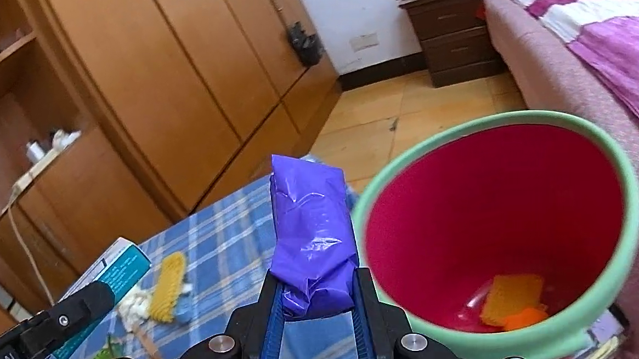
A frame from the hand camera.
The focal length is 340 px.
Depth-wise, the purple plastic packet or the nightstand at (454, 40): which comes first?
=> the purple plastic packet
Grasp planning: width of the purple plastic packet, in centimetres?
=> 2.9 cm
